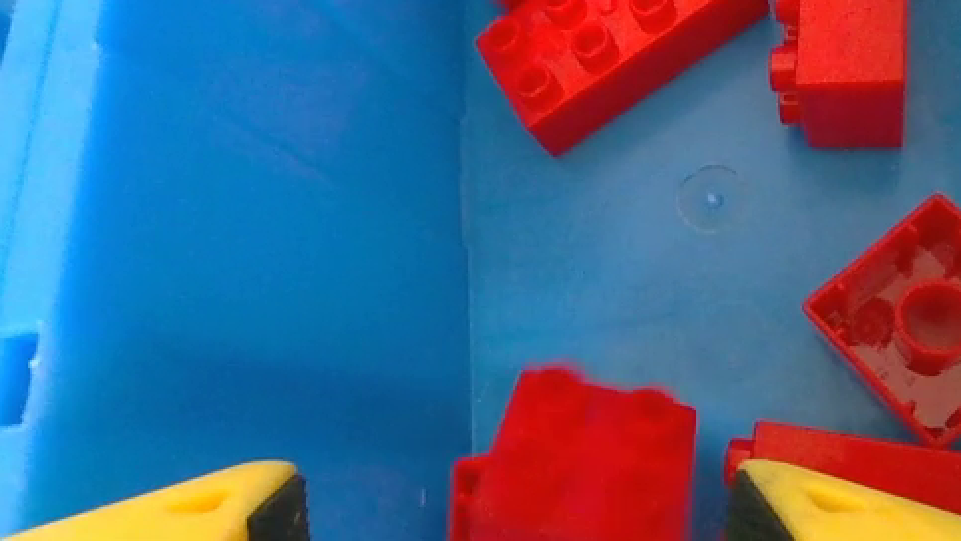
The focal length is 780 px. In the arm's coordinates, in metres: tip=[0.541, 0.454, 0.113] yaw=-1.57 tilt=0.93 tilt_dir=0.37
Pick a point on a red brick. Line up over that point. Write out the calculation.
Red brick: pixel (568, 512)
Spot straight below the gripper: (635, 503)
Gap right in the picture ≈ -0.012 m
Gap up in the picture ≈ -0.001 m
Picture right, in the arm's axes = (cos(yaw), sin(yaw)) = (cos(-1.57), sin(-1.57)) = (0.001, -1.000)
Picture up, in the arm's axes = (-sin(yaw), cos(yaw)) = (1.000, 0.001)
Move = gap right × picture right + gap up × picture up = -0.012 × (0.001, -1.000) + (-0.001) × (1.000, 0.001) = (-0.001, 0.012) m
Target = tip + move = (0.541, 0.454) + (-0.001, 0.012) = (0.540, 0.466) m
Length of the move = √((-0.001)² + 0.012²) = 0.012 m
Already lined up (within 0.02 m)? 0.012 < 0.02, so yes
